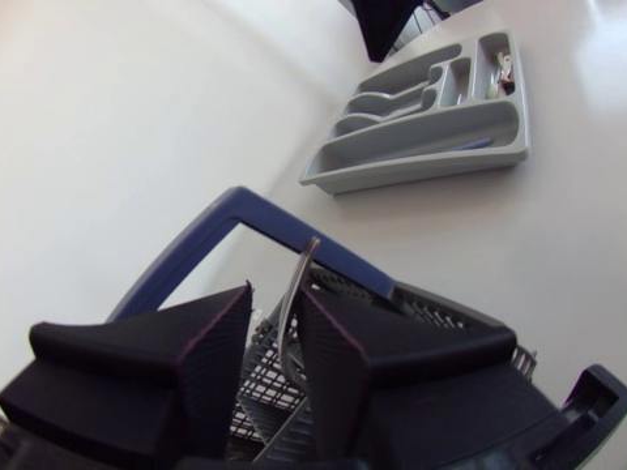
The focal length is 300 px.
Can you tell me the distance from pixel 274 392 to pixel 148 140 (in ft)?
2.038

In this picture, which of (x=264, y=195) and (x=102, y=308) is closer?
(x=102, y=308)

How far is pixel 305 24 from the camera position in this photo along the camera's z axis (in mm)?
800

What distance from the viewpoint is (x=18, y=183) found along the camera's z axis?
0.404 m

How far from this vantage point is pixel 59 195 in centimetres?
46.9

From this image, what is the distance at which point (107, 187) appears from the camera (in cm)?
53.4

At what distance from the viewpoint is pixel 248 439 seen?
0.184 m

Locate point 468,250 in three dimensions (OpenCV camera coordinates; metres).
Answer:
(0.144, 0.016, 0.248)

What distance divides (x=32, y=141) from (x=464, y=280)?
81.9cm

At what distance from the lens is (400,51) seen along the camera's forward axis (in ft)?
2.216

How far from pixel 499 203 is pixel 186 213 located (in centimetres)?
61.8

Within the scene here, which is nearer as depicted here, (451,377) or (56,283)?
(451,377)

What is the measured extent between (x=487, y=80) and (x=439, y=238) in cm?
24.8

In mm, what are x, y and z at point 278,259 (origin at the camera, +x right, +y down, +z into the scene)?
(-59, 41, 502)

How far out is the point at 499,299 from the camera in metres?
0.199

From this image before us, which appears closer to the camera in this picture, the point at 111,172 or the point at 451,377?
the point at 451,377

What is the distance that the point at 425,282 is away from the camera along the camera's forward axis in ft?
0.873

